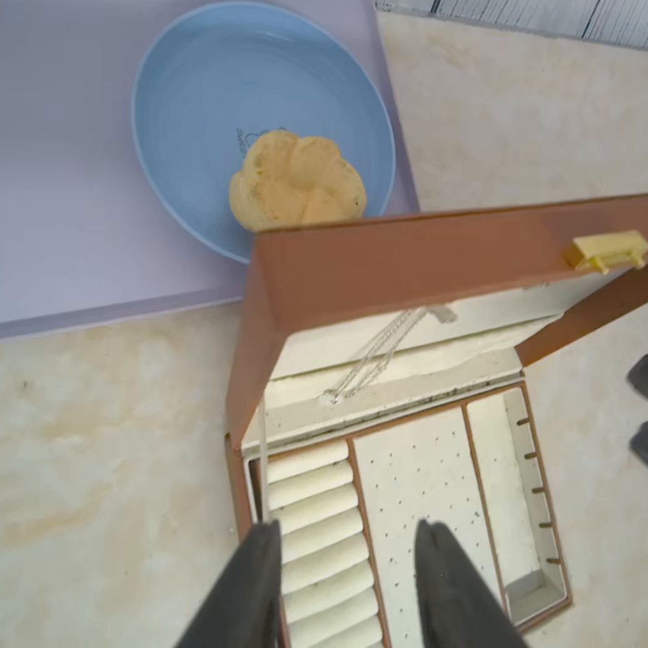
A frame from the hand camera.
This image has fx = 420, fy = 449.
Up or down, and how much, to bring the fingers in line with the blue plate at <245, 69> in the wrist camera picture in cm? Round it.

9 up

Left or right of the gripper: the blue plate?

left

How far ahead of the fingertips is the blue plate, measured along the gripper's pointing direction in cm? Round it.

31

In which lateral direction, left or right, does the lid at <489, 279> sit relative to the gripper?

right

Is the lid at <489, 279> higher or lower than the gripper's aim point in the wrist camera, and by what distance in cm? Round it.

3 up

